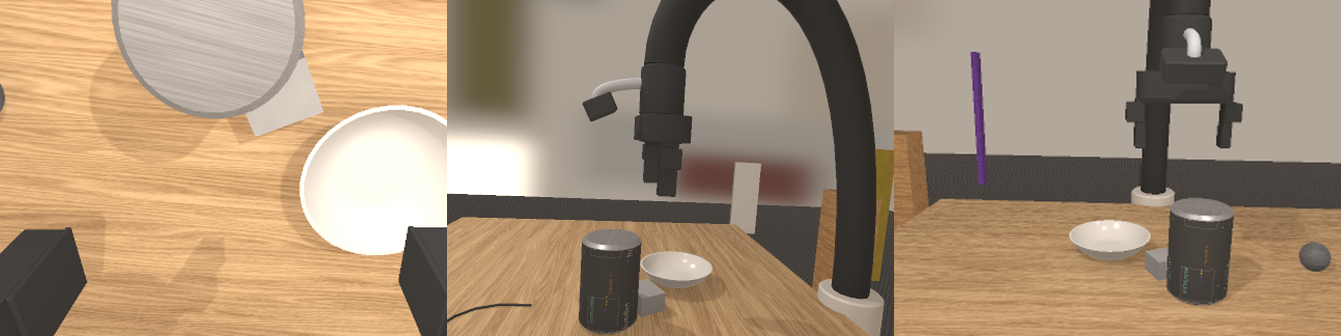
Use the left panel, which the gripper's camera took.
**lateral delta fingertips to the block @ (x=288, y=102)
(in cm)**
Right 2 centimetres

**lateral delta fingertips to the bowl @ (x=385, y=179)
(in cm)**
Right 10 centimetres

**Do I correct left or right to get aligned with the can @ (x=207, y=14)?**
Left

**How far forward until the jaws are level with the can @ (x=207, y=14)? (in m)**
0.06 metres

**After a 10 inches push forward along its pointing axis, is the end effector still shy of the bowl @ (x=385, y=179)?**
No

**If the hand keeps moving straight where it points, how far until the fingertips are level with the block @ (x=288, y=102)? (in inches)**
6 inches

